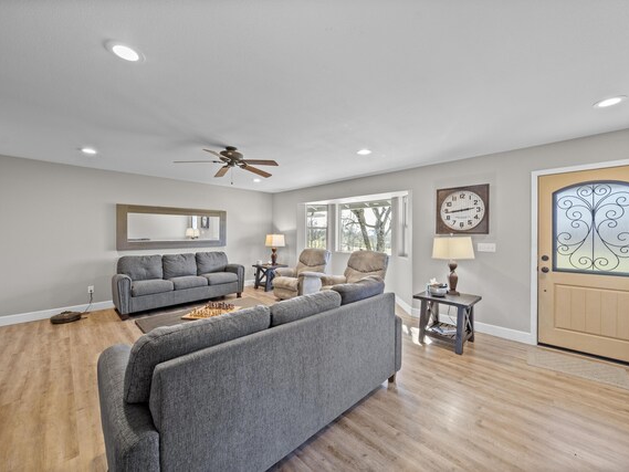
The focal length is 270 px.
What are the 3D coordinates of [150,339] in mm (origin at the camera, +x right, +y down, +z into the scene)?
(-682, 434, 1141)

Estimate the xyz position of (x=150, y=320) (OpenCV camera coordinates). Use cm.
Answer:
(-234, 120, 392)

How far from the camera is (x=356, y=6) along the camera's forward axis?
128cm

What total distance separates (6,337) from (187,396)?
400 centimetres

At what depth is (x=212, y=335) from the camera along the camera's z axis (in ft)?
4.24

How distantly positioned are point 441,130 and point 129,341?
425cm

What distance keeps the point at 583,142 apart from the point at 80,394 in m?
5.33

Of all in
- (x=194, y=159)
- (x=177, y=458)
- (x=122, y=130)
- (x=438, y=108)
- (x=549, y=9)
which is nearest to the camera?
(x=177, y=458)

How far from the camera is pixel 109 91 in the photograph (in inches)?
80.8

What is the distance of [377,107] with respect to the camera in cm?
229

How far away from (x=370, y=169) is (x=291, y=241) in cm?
291

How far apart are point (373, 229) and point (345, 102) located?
3.43 meters

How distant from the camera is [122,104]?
226 cm

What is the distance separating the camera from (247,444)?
131 cm

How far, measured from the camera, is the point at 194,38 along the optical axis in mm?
1496

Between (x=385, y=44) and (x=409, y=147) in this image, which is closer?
(x=385, y=44)

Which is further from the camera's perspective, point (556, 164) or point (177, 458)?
point (556, 164)

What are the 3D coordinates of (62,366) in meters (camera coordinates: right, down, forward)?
(-2.45, 1.27, 2.67)

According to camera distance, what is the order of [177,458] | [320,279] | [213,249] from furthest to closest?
1. [213,249]
2. [320,279]
3. [177,458]

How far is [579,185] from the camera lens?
2.91 meters

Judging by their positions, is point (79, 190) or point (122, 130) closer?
point (122, 130)

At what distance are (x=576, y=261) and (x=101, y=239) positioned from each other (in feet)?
21.8

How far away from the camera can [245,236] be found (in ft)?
21.7
